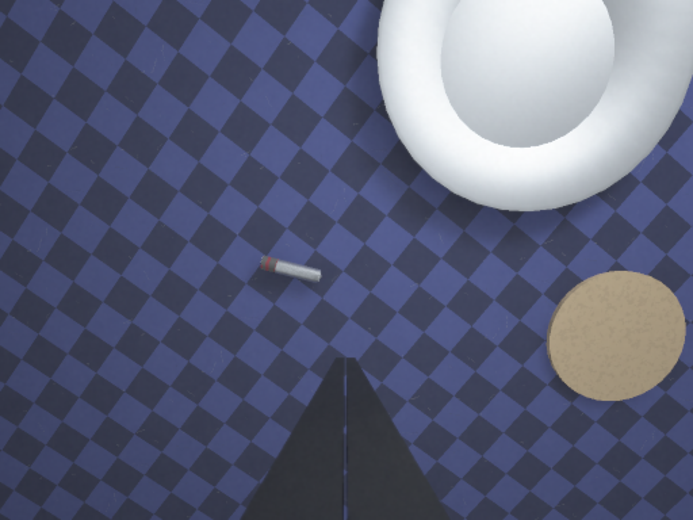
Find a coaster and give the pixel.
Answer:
(616,335)

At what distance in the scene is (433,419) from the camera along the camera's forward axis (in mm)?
268

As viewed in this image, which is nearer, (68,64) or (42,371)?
(68,64)

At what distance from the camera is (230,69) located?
0.23 meters

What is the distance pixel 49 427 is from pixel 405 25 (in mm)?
410

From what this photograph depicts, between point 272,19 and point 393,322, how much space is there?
0.23 m

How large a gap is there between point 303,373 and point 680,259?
302 mm

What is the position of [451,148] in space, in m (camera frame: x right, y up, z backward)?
(0.073, 0.077, -0.228)

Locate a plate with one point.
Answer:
(532,91)

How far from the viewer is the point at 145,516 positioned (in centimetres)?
28.1

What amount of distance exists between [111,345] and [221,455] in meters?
0.13

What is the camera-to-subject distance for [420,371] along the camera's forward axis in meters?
0.26

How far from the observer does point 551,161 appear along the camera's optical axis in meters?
0.23

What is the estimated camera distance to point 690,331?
0.26 metres

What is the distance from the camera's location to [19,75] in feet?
0.76

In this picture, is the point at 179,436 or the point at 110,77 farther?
the point at 179,436

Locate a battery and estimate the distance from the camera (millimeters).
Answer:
(290, 268), 241 millimeters

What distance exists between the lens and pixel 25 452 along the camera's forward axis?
0.27m

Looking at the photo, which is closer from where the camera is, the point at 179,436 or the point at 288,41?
the point at 288,41

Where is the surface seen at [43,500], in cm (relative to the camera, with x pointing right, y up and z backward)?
(-25.7, -20.5, -27.9)
